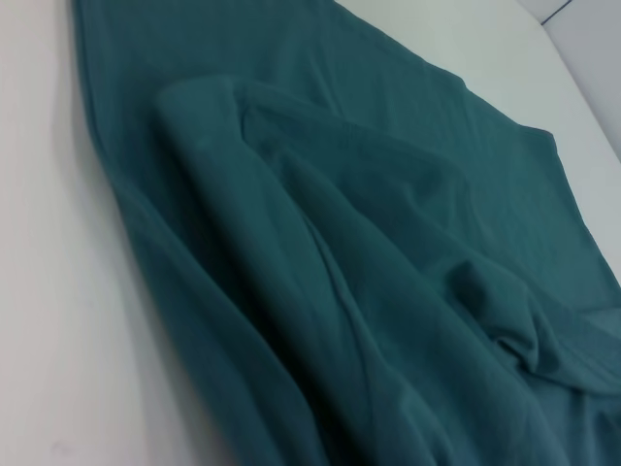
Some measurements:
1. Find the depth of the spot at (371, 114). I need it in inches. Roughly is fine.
Approx. 16in.
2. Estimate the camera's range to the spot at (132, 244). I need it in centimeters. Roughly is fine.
Approx. 22cm.
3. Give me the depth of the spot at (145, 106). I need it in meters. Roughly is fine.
Approx. 0.26m.
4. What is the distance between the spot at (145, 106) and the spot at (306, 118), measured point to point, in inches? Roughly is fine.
Approx. 4in.
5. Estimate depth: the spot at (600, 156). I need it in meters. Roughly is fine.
Approx. 0.82m.
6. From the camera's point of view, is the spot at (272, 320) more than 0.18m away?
Yes.
